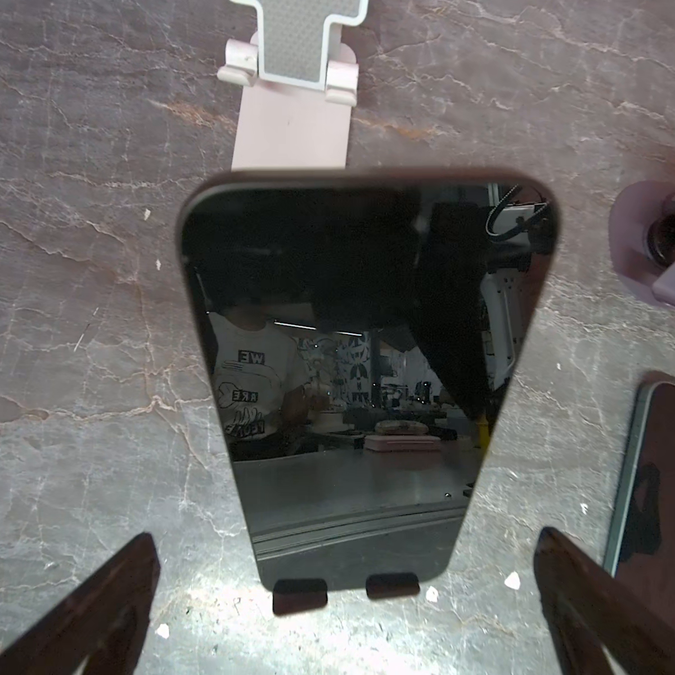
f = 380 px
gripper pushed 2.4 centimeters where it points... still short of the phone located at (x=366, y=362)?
No.
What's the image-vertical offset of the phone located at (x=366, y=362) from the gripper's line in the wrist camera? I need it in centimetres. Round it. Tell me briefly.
About 4 centimeters up.
